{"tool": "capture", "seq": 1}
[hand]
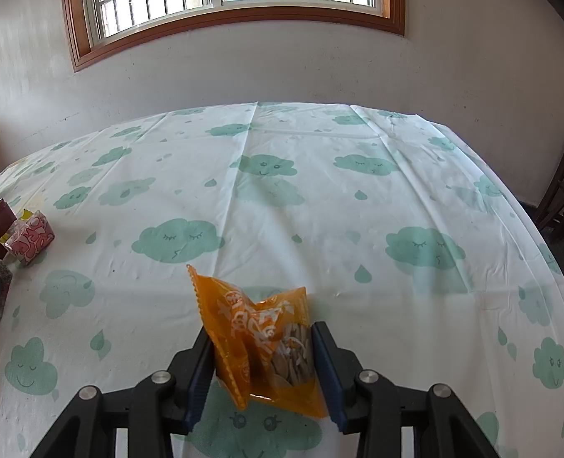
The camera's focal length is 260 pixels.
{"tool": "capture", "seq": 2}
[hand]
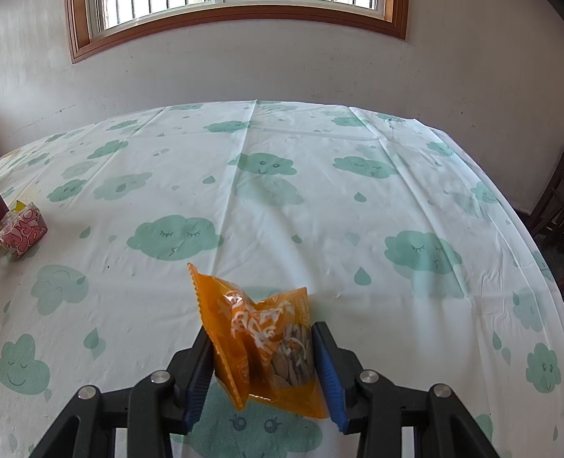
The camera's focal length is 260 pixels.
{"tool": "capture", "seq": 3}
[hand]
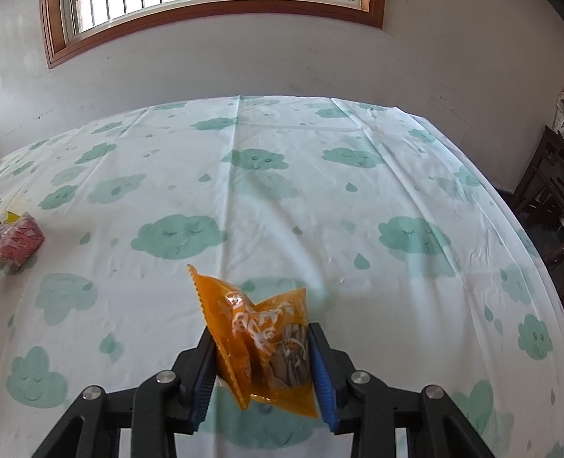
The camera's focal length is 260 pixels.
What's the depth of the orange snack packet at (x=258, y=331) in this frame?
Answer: ~9.1 cm
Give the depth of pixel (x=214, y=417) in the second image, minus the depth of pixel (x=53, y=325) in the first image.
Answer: -2.7 cm
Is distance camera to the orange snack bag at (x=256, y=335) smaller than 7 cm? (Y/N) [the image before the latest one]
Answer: N
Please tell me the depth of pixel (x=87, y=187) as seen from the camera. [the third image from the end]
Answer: ~24.7 cm
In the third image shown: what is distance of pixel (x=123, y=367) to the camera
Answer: ~10.5 cm
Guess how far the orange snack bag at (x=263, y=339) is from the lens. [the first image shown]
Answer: ~9.0 cm
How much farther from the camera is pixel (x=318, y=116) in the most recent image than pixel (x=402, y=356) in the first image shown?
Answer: 25.0 cm
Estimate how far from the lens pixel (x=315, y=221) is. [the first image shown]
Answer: ~19.1 cm
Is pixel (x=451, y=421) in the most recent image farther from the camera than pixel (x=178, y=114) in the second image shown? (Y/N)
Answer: N
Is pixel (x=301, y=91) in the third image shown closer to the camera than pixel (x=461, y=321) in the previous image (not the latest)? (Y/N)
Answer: N
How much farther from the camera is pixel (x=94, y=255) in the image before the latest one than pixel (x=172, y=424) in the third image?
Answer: 10.2 cm
